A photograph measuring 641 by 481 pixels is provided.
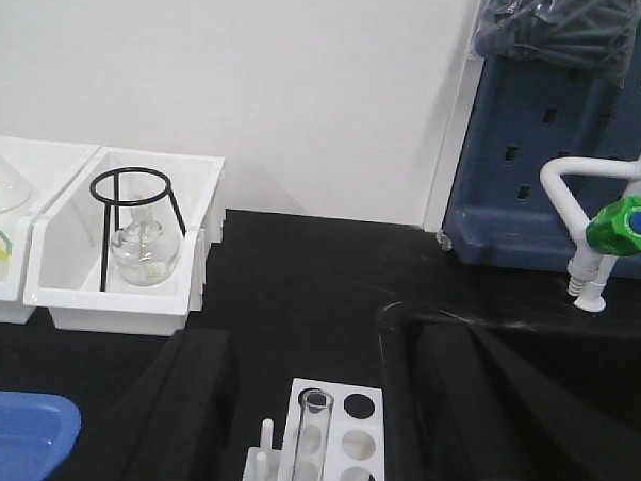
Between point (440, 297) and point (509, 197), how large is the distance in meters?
0.19

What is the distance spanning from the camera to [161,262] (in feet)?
1.99

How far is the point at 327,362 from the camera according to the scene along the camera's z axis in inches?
21.70

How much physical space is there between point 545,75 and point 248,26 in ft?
1.20

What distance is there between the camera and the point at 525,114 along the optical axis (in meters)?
0.67

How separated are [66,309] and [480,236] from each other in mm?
494

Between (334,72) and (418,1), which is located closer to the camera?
(418,1)

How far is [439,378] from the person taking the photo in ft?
0.32

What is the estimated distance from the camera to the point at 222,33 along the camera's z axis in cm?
64.8

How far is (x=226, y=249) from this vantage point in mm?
698

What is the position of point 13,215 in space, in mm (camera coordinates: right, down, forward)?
(-325, -27, 567)

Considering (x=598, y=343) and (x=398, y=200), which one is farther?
(x=398, y=200)

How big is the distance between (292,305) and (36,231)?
27.5 centimetres

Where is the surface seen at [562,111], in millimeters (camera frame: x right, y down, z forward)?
(306, -164, 663)

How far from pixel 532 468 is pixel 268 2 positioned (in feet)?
2.10

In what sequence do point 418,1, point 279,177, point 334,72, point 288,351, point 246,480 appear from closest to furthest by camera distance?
point 246,480 < point 288,351 < point 418,1 < point 334,72 < point 279,177

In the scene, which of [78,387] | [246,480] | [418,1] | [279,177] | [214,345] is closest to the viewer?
[214,345]

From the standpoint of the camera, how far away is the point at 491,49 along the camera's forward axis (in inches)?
22.20

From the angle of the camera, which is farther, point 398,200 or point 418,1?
point 398,200

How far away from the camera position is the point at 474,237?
0.69m

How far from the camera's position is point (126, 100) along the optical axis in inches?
27.50

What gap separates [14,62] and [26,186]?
0.18 m

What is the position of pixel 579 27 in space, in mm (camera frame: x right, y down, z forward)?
(274, -226, 554)
